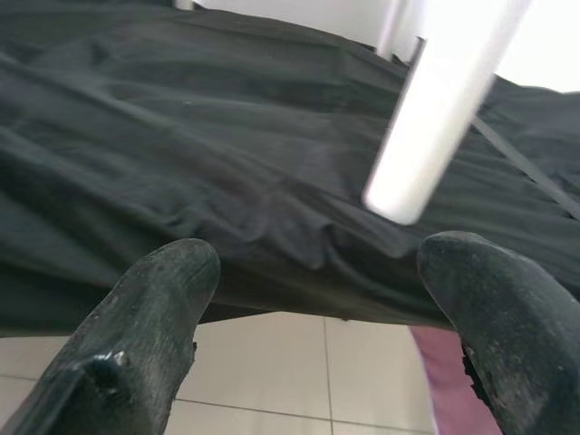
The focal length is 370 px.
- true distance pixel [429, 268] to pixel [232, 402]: 82 centimeters
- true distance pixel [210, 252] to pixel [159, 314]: 3 centimeters
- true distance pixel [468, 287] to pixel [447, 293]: 1 centimeter
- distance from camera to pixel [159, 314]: 7 centimeters
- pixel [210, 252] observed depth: 9 centimeters
